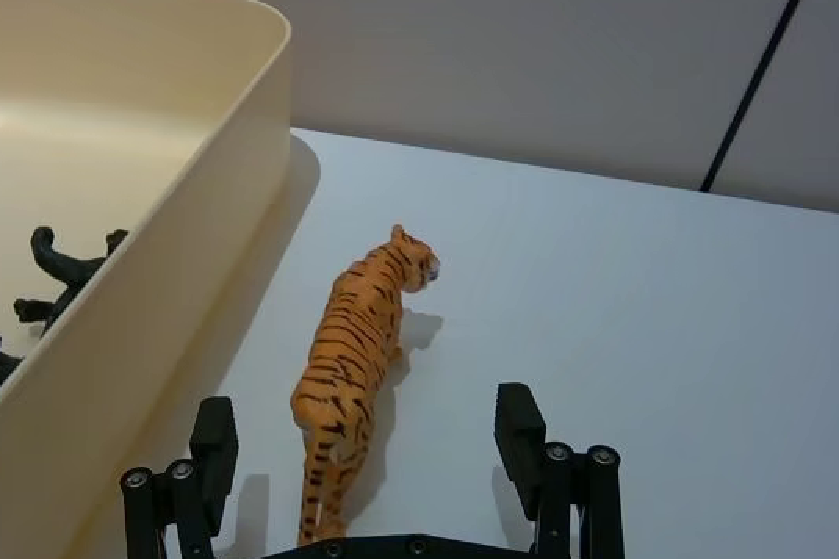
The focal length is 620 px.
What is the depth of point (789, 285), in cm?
27.3
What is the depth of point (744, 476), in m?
0.208
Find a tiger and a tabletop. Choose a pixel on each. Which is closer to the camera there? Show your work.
Tiger: pixel (360, 334), depth ~ 18.8 cm
Tabletop: pixel (666, 310), depth ~ 26.5 cm
Comparison: 18.8 < 26.5
Answer: tiger
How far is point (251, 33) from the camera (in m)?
0.299
